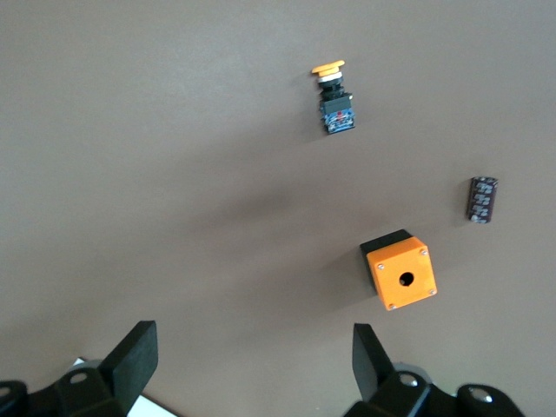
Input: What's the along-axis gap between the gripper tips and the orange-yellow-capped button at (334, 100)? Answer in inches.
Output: roughly 10.0 in
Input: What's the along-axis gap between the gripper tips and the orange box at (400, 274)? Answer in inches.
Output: roughly 10.7 in
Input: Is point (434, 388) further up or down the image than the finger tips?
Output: down
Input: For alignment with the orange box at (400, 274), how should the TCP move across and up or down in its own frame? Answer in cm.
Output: right 17.3 cm and down 5.7 cm
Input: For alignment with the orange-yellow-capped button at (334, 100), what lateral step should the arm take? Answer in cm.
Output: right 7.7 cm
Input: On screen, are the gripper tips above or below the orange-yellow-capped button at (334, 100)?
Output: below
